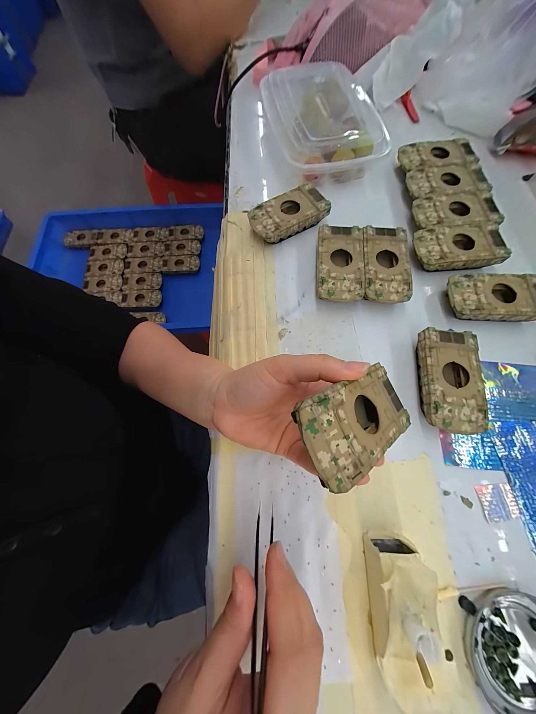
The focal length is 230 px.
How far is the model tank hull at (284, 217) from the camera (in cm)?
29.1
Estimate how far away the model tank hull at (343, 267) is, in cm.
26.7
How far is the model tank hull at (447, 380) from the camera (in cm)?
22.3
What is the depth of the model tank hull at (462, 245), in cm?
26.9
